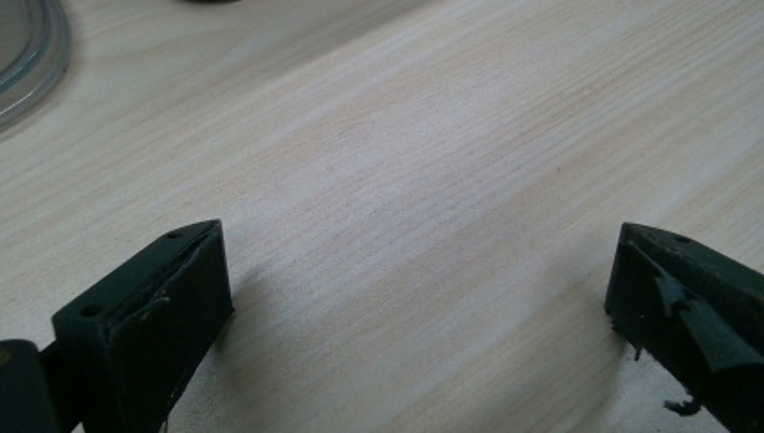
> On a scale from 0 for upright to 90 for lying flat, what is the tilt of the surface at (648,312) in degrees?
1 degree
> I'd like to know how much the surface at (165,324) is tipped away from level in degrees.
83 degrees
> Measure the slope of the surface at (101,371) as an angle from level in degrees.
41 degrees
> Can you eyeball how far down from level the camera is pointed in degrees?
64 degrees
